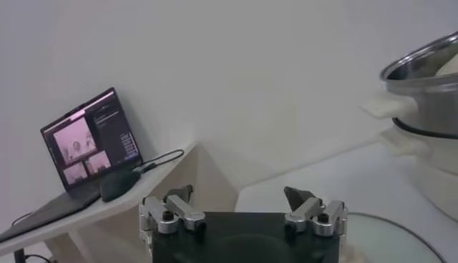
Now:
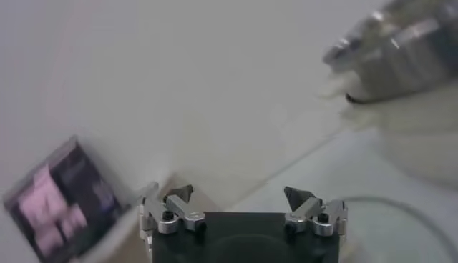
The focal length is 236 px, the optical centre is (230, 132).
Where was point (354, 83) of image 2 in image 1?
[410, 111]
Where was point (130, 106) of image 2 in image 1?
[171, 71]
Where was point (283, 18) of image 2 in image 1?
[346, 14]
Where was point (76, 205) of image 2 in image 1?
[103, 151]
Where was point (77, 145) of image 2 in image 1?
[115, 96]
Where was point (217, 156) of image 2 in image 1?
[242, 137]
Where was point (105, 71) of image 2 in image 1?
[154, 30]
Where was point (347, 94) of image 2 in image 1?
[396, 117]
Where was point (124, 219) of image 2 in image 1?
[148, 176]
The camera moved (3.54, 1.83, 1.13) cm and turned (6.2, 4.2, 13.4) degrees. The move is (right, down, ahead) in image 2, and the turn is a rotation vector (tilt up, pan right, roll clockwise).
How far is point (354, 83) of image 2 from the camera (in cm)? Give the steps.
Match in image 1: (410, 111)
Lens distortion: small
Corrected for the turn = (410, 111) rotated by (-6.2, -4.2, -13.4) degrees = (376, 100)
Disparity in x = 376 − 354 = 22 px
Pixels from centre = 376 − 230 = 146 px
Depth = (focal length × move right − pixels from centre × move ahead) / disparity = (236 × 3.54 − 146 × 1.13) / 22 = (835.44 − 164.98) / 22 = 670.46 / 22 = 30.5 cm
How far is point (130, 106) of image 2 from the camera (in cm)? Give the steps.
Match in image 1: (171, 71)
Lens distortion: small
Corrected for the turn = (171, 71) rotated by (-6.2, -4.2, -13.4) degrees = (144, 114)
Disparity in x = 144 − 130 = 14 px
Pixels from centre = 144 − 230 = -86 px
Depth = (focal length × move right − pixels from centre × move ahead) / disparity = (236 × 3.54 − (-86) × 1.13) / 14 = (835.44 − (-97.18)) / 14 = 932.62 / 14 = 66.6 cm
